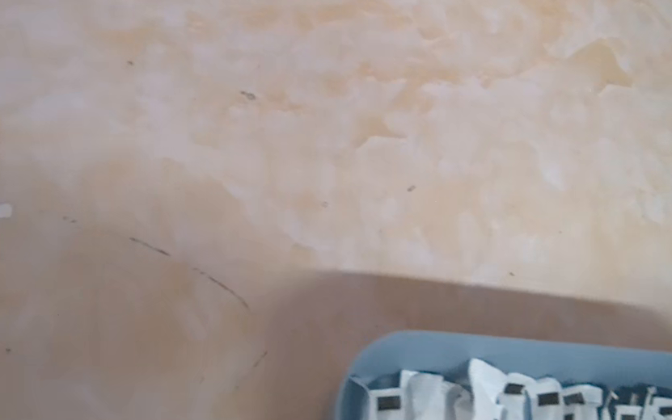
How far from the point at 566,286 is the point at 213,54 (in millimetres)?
180

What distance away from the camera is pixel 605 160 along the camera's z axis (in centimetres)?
28.2

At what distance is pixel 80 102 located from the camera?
0.678 feet

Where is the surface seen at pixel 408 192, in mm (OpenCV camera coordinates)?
(32, -6, 238)

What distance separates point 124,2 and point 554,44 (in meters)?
0.210

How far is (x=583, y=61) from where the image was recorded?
0.303 m

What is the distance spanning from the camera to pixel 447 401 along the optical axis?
197mm

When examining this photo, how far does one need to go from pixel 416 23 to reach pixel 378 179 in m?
0.083

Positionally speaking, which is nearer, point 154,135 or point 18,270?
point 18,270

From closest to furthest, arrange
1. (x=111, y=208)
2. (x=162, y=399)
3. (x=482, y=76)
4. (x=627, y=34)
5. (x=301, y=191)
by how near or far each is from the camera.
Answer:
(x=162, y=399), (x=111, y=208), (x=301, y=191), (x=482, y=76), (x=627, y=34)

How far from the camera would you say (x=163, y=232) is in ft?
0.650

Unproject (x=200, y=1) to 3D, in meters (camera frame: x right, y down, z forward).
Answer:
(-0.055, -0.078, 0.241)

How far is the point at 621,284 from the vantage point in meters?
0.257

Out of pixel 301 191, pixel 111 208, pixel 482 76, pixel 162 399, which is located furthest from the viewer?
pixel 482 76

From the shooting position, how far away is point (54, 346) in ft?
0.566

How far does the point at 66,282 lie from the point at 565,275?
0.207 metres

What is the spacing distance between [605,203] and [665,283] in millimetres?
48

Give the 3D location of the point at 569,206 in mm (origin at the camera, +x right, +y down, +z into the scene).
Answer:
(113, 0, 263)

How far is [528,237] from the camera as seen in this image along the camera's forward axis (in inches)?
9.82

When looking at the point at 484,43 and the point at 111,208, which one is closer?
the point at 111,208

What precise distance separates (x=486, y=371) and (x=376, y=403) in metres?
0.044

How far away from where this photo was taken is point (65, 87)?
0.208m
